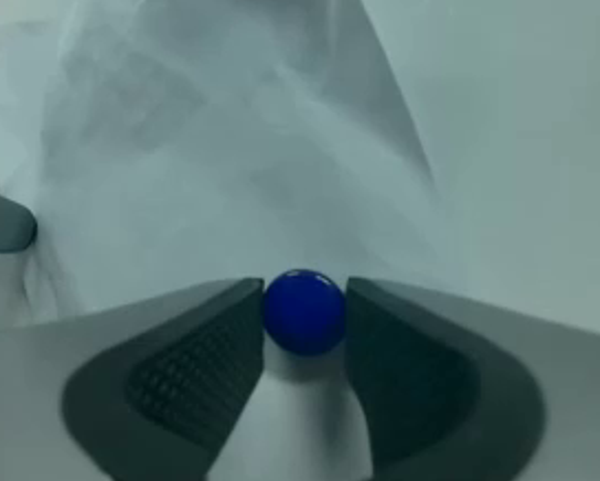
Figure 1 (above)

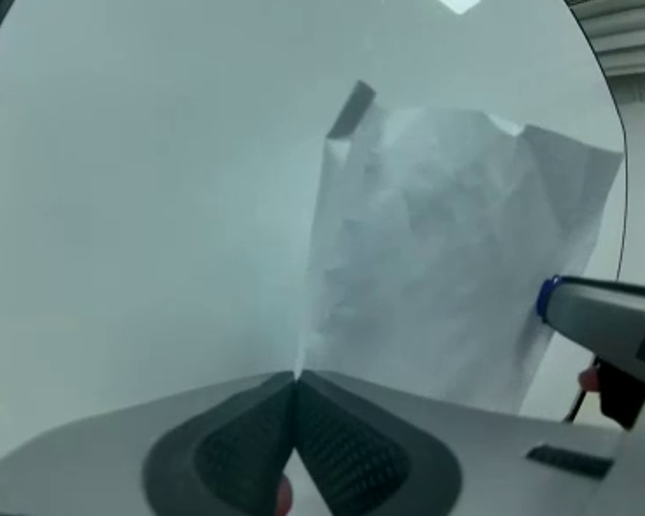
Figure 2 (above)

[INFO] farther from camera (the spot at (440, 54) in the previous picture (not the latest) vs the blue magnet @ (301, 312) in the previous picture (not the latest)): blue magnet @ (301, 312) in the previous picture (not the latest)
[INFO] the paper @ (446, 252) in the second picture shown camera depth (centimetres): 14.8
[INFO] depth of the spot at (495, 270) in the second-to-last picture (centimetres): 10.3
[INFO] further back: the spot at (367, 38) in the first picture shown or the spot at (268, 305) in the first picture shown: spot at (268, 305) in the first picture shown
